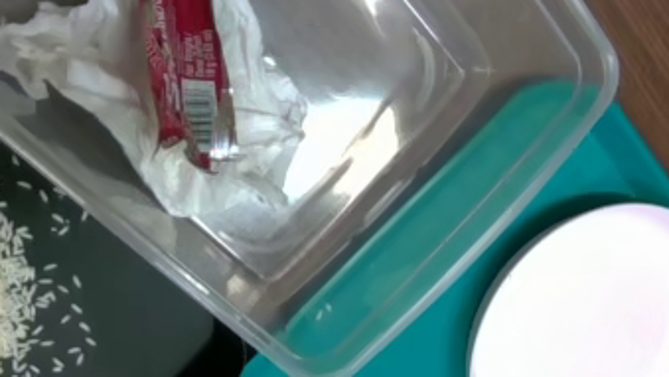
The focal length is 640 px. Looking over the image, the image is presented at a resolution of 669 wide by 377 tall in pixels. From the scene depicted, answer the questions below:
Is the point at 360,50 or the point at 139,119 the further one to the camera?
the point at 360,50

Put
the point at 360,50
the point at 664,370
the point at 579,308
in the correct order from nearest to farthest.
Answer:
1. the point at 360,50
2. the point at 579,308
3. the point at 664,370

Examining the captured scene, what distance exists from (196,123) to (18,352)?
159 millimetres

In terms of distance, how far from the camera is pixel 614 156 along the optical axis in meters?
0.41

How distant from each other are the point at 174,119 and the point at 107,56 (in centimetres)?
3.9

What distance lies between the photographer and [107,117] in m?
0.27

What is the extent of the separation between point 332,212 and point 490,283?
4.51 inches

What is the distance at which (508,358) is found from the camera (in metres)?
0.41

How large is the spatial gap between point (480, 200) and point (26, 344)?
0.24m

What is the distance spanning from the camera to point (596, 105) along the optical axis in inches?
10.80

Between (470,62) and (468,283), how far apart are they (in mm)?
129

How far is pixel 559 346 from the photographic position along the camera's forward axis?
0.42 meters

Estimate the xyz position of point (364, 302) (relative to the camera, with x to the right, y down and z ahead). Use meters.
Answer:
(0.015, 0.062, 0.346)

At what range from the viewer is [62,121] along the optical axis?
11.06 inches

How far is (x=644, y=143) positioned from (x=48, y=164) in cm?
33.4

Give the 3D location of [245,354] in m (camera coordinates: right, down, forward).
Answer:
(-0.049, 0.091, 0.343)

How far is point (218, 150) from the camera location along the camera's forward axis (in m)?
0.28

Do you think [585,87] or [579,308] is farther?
[579,308]

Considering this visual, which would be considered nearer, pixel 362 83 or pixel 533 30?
pixel 533 30

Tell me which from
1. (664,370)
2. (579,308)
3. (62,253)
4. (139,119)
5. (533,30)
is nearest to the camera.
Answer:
(139,119)

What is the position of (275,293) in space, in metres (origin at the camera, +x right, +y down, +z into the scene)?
(-0.034, 0.059, 0.353)

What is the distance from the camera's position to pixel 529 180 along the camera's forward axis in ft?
0.89

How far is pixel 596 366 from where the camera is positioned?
43.5 centimetres
